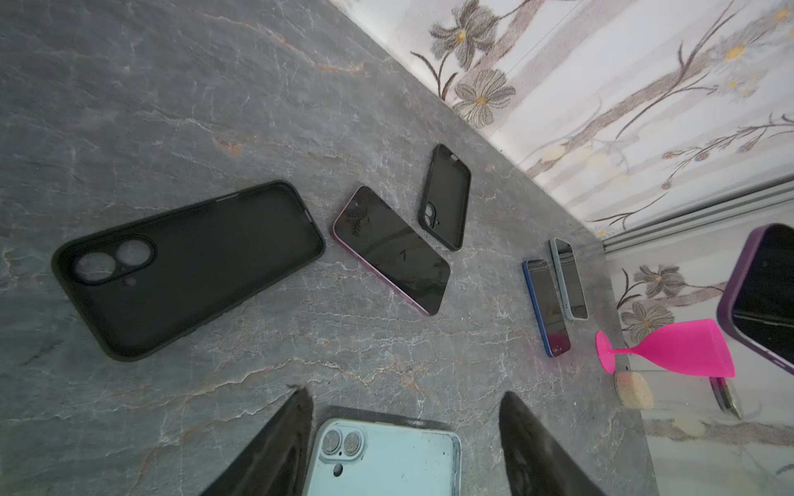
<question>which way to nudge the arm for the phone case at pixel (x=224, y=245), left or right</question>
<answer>Left.</answer>
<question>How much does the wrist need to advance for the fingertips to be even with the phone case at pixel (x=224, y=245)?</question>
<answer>Approximately 0.126 m.</answer>
